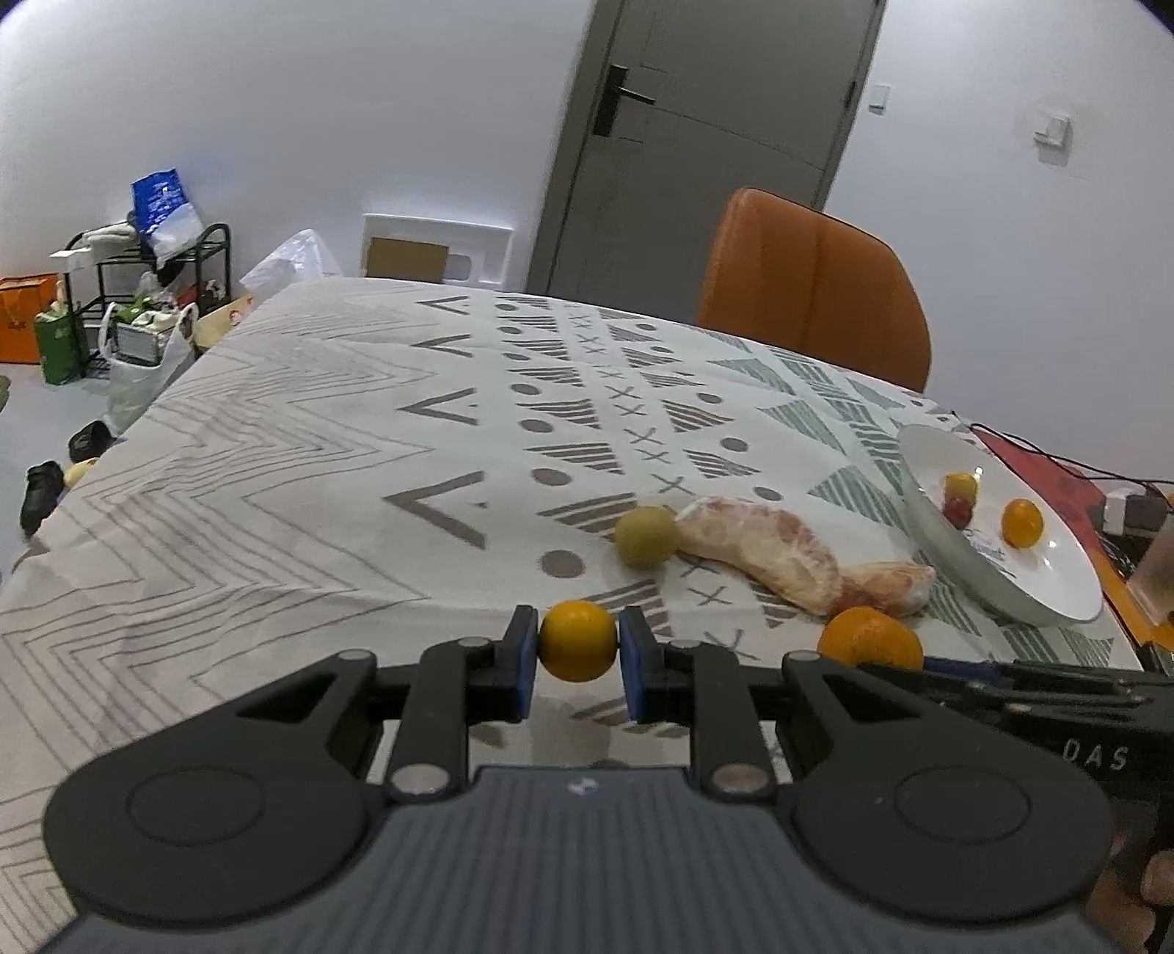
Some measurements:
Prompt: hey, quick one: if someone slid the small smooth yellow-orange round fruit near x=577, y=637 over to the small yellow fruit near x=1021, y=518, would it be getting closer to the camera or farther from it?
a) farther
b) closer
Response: a) farther

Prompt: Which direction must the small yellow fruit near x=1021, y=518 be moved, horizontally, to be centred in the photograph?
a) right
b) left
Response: b) left

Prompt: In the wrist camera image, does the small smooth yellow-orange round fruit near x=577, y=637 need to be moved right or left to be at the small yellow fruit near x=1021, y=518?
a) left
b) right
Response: b) right

